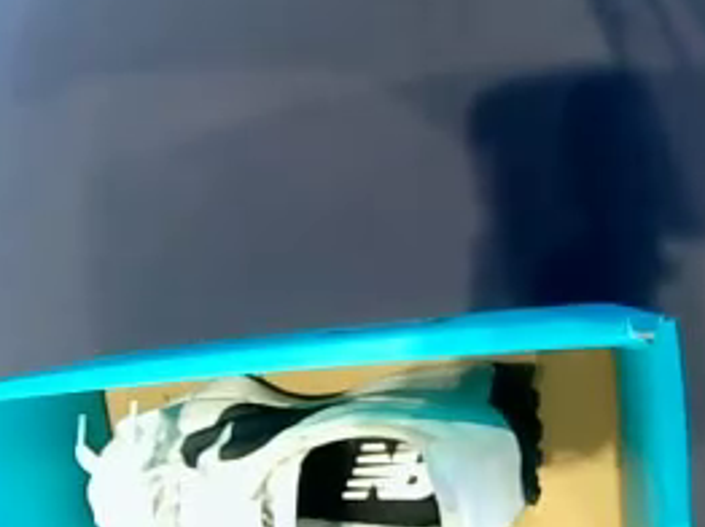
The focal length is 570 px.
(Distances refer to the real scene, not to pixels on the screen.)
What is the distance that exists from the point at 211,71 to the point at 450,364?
0.26m

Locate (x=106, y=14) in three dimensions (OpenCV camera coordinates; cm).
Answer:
(-22.6, -21.9, 43.4)

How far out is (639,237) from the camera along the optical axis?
0.28m

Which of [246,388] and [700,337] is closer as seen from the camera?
[700,337]

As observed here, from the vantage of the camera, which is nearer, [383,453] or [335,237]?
[383,453]

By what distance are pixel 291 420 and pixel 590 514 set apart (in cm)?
17.5

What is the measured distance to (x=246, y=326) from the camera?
36.1 cm

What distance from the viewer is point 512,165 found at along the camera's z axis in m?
0.31

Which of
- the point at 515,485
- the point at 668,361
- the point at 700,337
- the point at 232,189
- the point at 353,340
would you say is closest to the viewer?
the point at 668,361

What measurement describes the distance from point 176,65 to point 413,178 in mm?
210

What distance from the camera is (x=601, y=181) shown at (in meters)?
0.29

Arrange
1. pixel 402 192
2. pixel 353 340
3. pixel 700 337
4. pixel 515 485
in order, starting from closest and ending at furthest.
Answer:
pixel 353 340 < pixel 515 485 < pixel 700 337 < pixel 402 192

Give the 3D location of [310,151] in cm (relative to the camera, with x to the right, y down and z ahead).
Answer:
(-2.8, -6.9, 35.2)

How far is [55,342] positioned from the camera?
430mm

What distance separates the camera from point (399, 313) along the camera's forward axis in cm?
32.6

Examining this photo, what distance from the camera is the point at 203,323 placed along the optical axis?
1.225 ft

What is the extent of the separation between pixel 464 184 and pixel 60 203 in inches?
13.03

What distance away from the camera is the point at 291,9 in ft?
1.20

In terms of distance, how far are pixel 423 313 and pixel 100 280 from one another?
254 millimetres

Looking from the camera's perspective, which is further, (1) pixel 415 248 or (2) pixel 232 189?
(2) pixel 232 189

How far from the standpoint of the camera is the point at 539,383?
293 mm

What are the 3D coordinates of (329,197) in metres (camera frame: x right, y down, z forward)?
(-0.015, -0.040, 0.345)

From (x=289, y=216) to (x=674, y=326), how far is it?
0.25 meters
